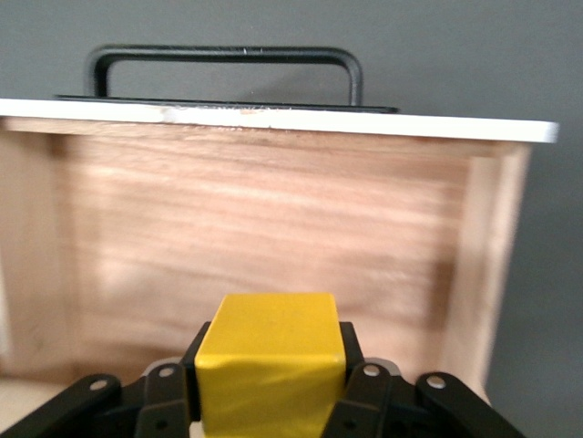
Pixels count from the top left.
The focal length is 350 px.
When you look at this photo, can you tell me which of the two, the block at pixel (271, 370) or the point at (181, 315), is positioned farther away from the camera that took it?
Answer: point at (181, 315)
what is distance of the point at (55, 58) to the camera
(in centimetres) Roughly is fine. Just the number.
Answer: 35
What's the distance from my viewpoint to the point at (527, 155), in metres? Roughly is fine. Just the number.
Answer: 0.31
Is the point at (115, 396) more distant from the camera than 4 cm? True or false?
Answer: True
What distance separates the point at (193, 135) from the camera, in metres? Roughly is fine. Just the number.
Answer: 0.21
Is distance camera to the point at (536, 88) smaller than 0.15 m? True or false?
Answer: False
